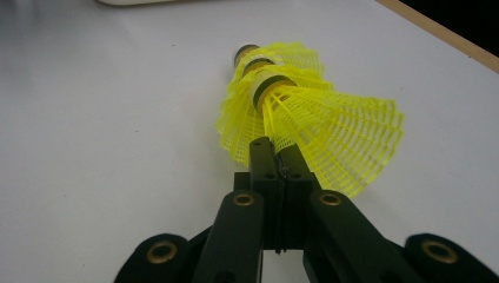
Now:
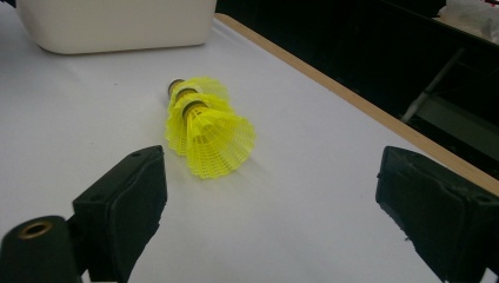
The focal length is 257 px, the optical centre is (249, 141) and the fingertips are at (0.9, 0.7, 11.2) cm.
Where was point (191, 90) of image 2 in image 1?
[267, 61]
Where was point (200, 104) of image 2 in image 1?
[284, 81]
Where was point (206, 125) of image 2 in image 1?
[301, 118]
